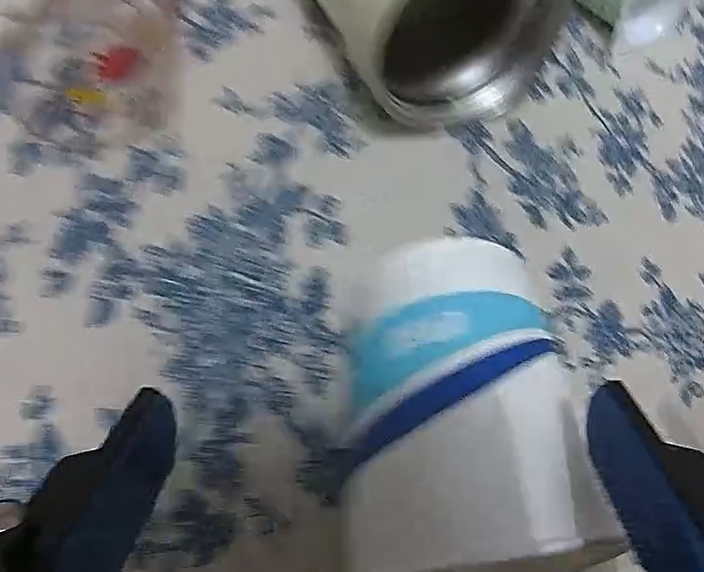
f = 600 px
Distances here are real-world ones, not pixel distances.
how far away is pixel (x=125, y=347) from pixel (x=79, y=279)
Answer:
Between pixel (x=79, y=279) and pixel (x=125, y=347), the distance is 3.2 centimeters.
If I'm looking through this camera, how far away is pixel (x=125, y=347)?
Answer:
Along the camera's viewing axis, pixel (x=125, y=347) is 18.5 centimeters out.
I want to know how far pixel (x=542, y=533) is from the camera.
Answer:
In camera coordinates, pixel (x=542, y=533) has a depth of 10.9 centimeters.
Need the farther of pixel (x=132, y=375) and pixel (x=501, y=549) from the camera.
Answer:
Comparing pixel (x=132, y=375) with pixel (x=501, y=549), the object at greater depth is pixel (x=132, y=375).
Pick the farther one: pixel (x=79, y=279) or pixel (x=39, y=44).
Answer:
Of pixel (x=79, y=279) and pixel (x=39, y=44), the more remote from the camera is pixel (x=39, y=44).
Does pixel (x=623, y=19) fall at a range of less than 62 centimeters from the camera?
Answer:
Yes
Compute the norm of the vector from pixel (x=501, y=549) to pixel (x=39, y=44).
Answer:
The distance of pixel (x=501, y=549) from pixel (x=39, y=44) is about 29.0 centimeters.
